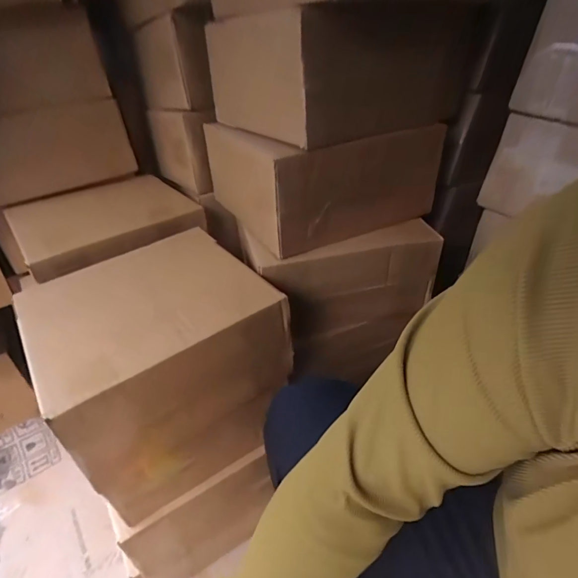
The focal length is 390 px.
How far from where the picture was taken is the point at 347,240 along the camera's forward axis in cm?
54.1

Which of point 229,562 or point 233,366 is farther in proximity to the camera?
point 229,562

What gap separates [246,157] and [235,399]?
311mm

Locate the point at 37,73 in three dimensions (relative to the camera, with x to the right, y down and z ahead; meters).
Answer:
(-0.439, -0.376, 0.677)

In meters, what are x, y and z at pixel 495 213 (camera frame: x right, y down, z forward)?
(0.310, -0.114, 0.583)

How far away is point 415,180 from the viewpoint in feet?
1.81

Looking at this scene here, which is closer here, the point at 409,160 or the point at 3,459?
the point at 409,160

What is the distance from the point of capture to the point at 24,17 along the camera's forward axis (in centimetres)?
61.5

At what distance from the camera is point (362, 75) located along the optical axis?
1.841 ft

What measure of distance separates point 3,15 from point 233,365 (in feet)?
2.20

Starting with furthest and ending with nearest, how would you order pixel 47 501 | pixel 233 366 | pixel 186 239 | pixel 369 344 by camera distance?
pixel 47 501 → pixel 369 344 → pixel 186 239 → pixel 233 366

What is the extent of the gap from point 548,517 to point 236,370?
0.32 metres

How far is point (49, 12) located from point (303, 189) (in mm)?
513

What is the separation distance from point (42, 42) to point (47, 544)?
0.90 meters

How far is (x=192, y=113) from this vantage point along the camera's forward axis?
612 mm

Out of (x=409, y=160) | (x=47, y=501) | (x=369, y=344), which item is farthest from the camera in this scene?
(x=47, y=501)

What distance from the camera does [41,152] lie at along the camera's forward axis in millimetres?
773

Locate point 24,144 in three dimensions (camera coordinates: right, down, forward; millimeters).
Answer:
(-517, -283, 759)

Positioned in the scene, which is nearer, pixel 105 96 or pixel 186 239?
pixel 186 239

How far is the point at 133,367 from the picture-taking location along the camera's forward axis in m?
0.38

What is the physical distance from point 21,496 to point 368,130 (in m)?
1.02

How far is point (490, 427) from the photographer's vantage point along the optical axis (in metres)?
0.23

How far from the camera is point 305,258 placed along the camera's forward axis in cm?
51.1
